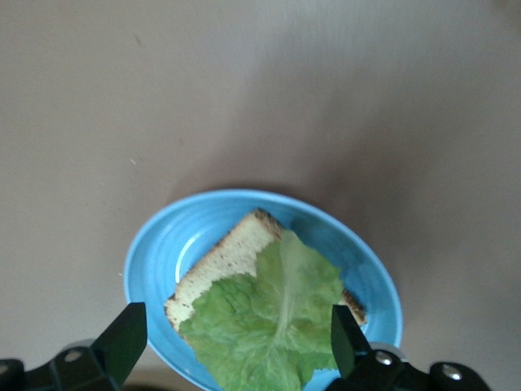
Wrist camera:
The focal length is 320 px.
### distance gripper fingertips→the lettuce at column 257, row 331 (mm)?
70 mm

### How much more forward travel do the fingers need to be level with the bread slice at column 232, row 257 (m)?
0.054 m

